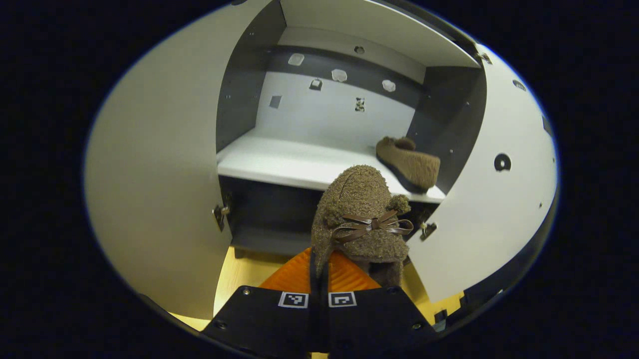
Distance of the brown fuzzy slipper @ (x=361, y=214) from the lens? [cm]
Roughly 13.4 cm from the viewpoint.
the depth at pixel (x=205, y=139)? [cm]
I'd estimate 15.7 cm.
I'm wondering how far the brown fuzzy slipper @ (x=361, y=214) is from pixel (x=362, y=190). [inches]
~1.2 in
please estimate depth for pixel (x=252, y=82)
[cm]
About 27.2 cm.
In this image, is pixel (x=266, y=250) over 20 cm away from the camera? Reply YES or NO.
YES
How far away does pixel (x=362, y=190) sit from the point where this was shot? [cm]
It's about 15.1 cm away.
